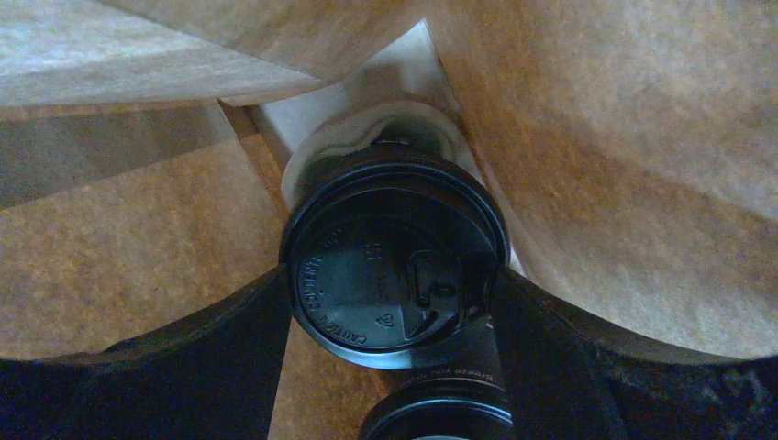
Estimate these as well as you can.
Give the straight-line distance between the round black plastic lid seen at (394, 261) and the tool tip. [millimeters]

14 millimeters

